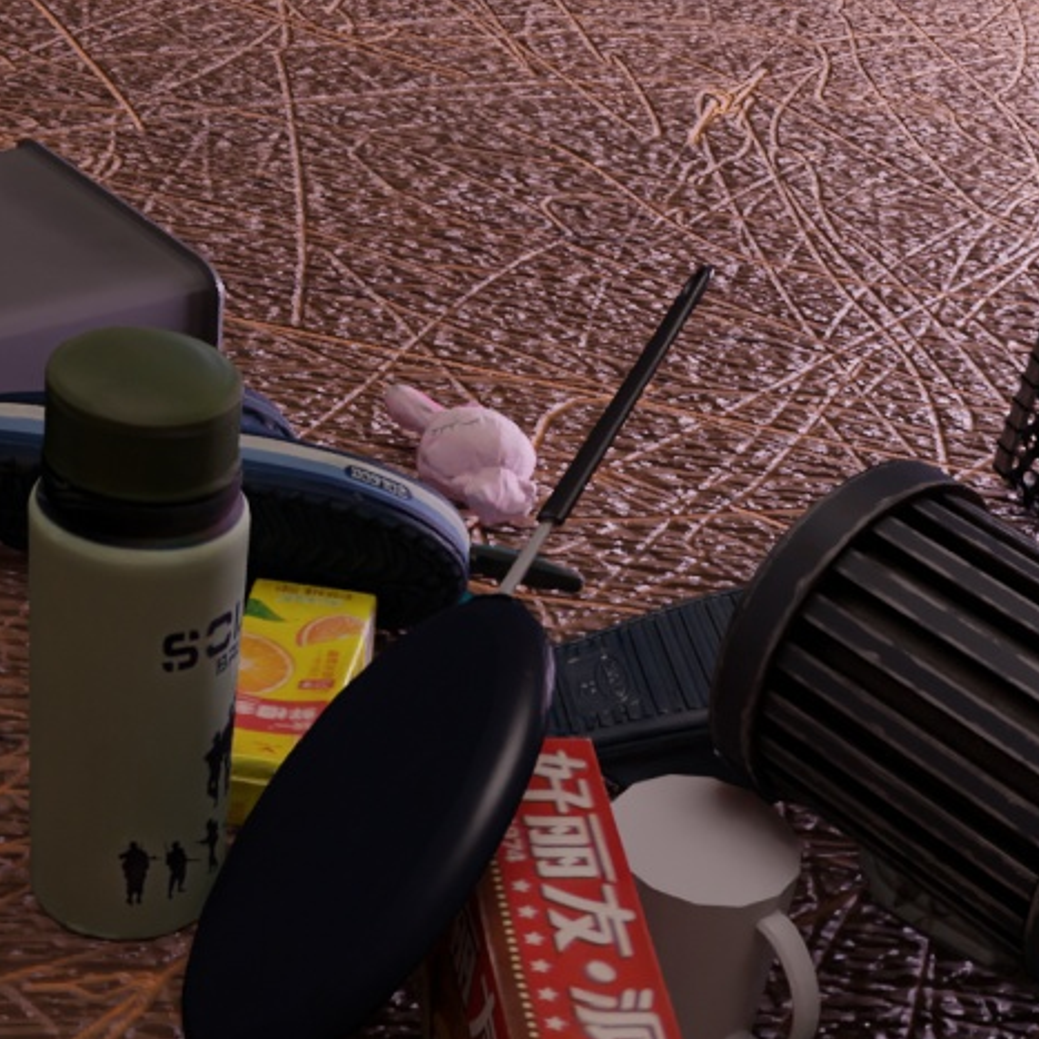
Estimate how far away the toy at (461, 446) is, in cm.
109.4
